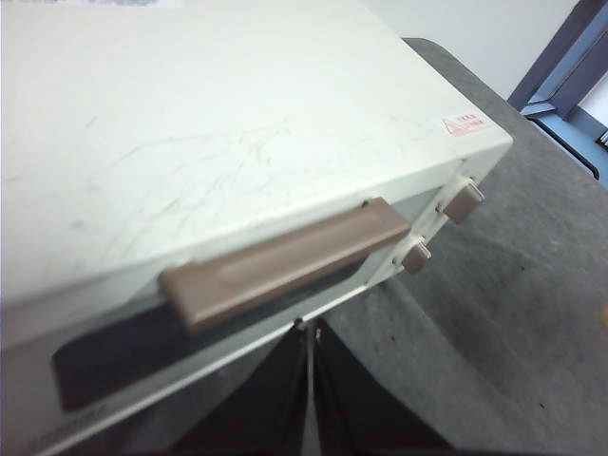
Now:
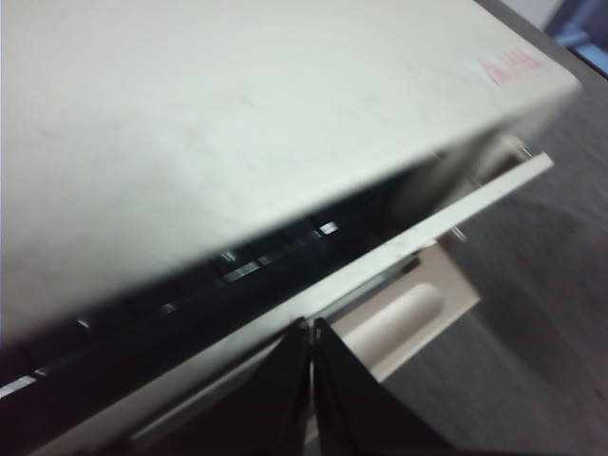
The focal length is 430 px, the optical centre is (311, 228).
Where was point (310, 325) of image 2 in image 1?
on the gripper
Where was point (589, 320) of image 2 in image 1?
[535, 342]
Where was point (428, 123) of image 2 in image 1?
[404, 156]
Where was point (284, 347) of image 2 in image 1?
on the gripper
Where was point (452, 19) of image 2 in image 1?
[424, 89]
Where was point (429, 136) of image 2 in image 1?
[405, 164]
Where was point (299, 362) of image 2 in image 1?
on the gripper
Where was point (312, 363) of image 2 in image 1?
on the gripper
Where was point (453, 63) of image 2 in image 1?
[423, 119]
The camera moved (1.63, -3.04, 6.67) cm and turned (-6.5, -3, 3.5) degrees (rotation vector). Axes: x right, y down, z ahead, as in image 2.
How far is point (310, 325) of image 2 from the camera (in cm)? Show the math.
Same point in image 1: it moves with the camera, so can't triangulate
Depth ≈ 11.5 cm
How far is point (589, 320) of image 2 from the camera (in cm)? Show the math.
Same point in image 1: (535, 342)
Lens distortion: small
With the camera's turn undone = (535, 342) rotated by (6.5, 3, -3.5) degrees = (564, 279)
Parallax in y = 279 - 320 = -41 px
Pixels from centre = 279 - 228 = 51 px
Depth = (focal length * move down - pixels from centre * move ahead) / parallax = (430 * (-3.04) - 51 * 6.67) / (-41) = (-1307.2 - 340.17) / (-41) = -1647.37 / (-41) = 40.2 cm
